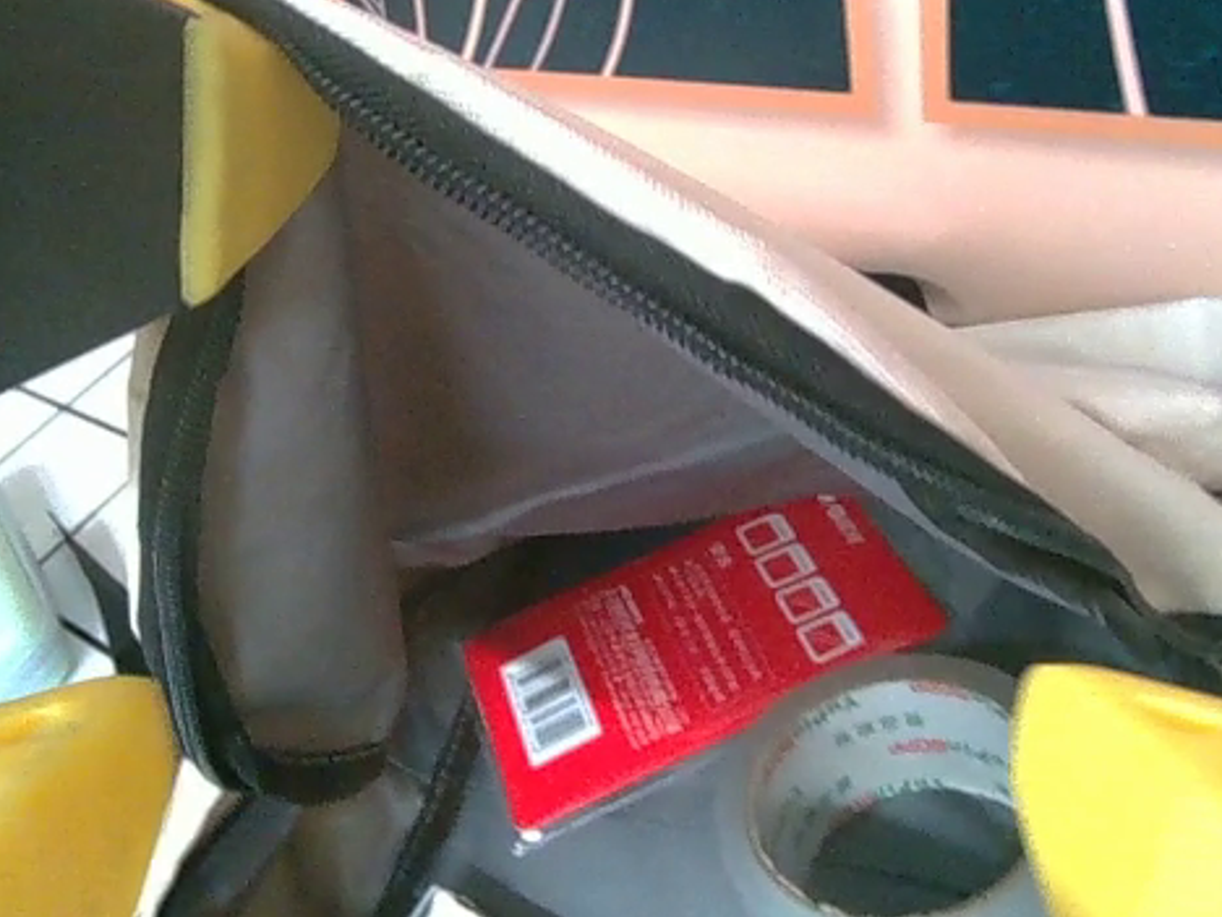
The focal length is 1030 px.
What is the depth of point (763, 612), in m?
0.37
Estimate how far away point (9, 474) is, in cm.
58.2
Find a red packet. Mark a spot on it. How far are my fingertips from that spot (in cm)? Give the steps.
Where the fingertips would meet: pixel (591, 728), depth ≈ 9.3 cm
Red packet: pixel (698, 646), depth ≈ 36.9 cm
Ahead = object depth − fingertip depth = 36.9 − 9.3 = 27.6 cm
Right of the fingertips ≈ 4.5 cm
Down from the fingertips ≈ 7.2 cm
Straight-line distance = √(ahead² + right² + down²) = √(27.6² + 4.5² + 7.2²) = 28.9 cm
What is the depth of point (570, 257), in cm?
11.4
